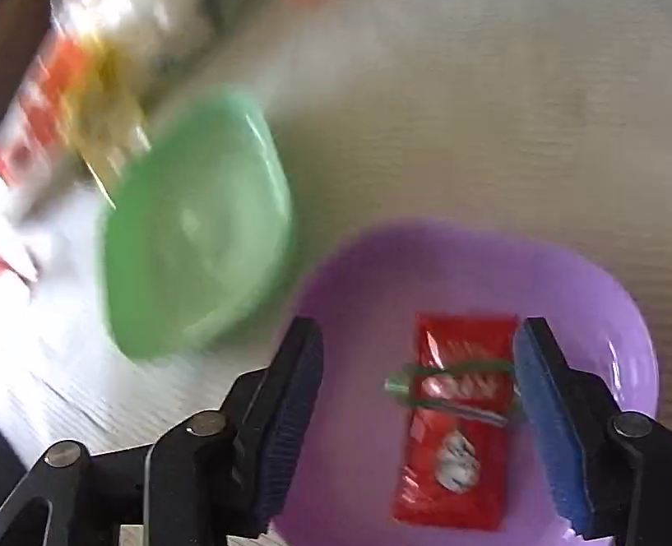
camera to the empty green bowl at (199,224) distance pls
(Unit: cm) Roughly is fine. Somewhere near 27 centimetres.
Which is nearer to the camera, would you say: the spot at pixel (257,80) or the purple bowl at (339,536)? The purple bowl at (339,536) is nearer the lens.
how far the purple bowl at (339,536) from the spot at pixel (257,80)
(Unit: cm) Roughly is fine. Somewhere around 24 centimetres.
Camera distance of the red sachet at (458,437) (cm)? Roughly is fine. About 16 centimetres from the camera.
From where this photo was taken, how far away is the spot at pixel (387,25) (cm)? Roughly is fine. Its depth is about 24 centimetres.
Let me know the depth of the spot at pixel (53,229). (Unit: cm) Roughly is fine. Close to 36 centimetres.
